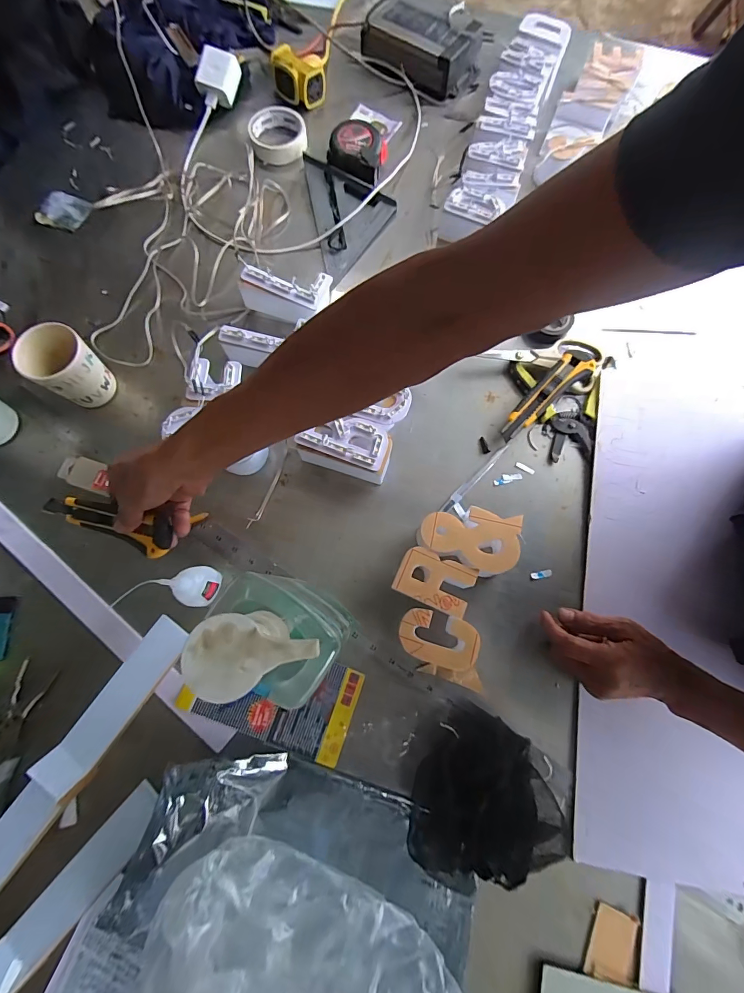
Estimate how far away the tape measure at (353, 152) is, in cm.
61.2
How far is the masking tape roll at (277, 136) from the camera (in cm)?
63.3
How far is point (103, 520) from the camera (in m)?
0.411
